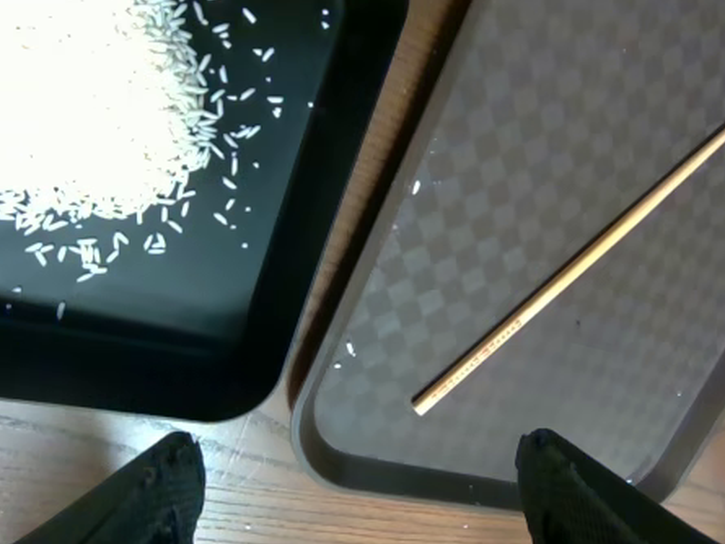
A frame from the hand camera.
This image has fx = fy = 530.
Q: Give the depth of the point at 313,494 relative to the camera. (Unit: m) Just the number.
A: 0.287
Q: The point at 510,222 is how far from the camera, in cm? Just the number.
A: 26.8
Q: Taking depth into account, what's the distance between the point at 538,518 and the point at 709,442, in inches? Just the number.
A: 15.7
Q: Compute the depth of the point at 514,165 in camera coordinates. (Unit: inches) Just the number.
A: 10.2
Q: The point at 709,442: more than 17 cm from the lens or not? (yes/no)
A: Yes
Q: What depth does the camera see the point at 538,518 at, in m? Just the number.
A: 0.088
